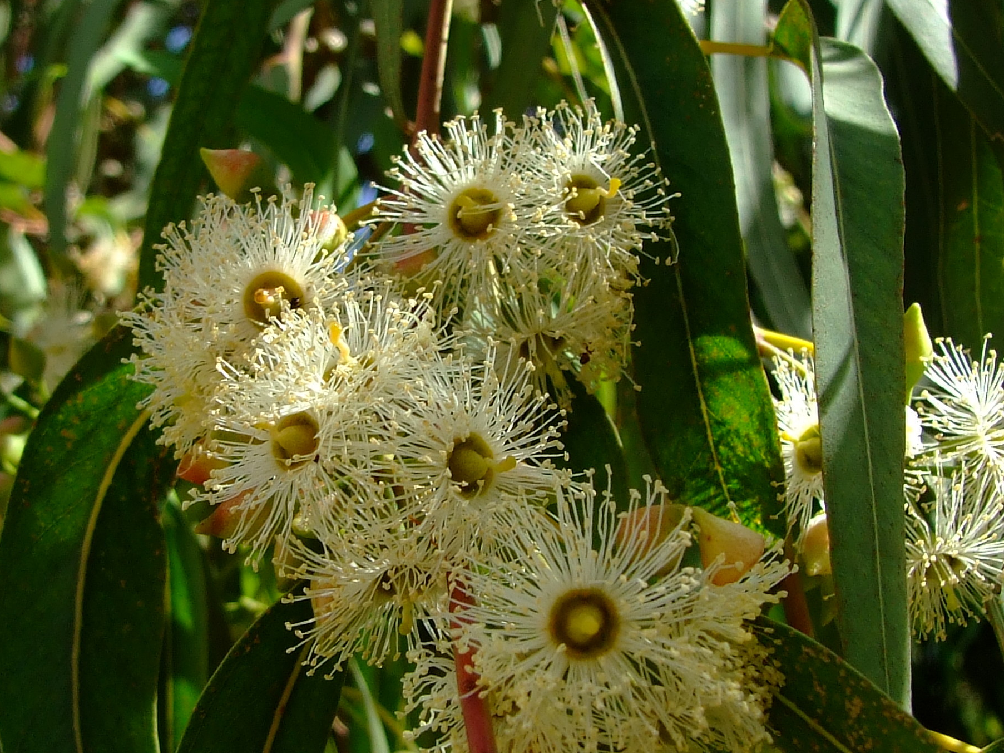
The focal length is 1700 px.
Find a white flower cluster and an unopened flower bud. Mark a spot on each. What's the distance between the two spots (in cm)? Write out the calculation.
White flower cluster: at (460, 454), depth ≈ 23.3 cm
Unopened flower bud: at (915, 348), depth ≈ 23.8 cm
Gap in the image plane ≈ 6.6 cm
Depth gap = 23.8 − 23.3 = 0.5 cm
Total distance = √(gap in the image plane² + depth gap²) = √(6.6² + 0.5²) = 6.6 cm
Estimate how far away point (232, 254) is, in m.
0.252
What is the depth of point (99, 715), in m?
0.268
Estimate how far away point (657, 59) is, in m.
0.266
